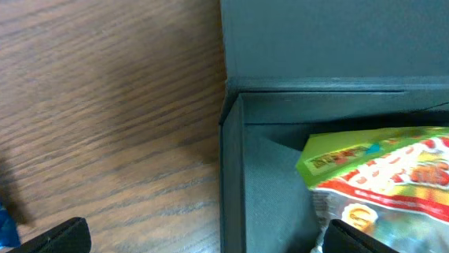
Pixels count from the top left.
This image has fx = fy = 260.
<question>Suppose you drive the end effector forward by 1 inch. Would you still come up short of the matte dark square cardboard box at (322, 77)? Answer in JSON.</question>
<answer>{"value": true}</answer>
<question>wrist view, how much up or down to line the jaws with the matte dark square cardboard box at (322, 77), in inches? Answer in JSON. Positive means down.</question>
<answer>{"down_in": -1.9}</answer>
<question>How far ahead, along the approach direction, is the candy packet at (395, 184) from the gripper fingers, in inches? Answer in JSON.</question>
<answer>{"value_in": 2.3}</answer>
<question>How far to the side of the end effector does the matte dark square cardboard box at (322, 77) lie, in inches? Answer in JSON. Count right as positive.</question>
<answer>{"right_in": 2.1}</answer>
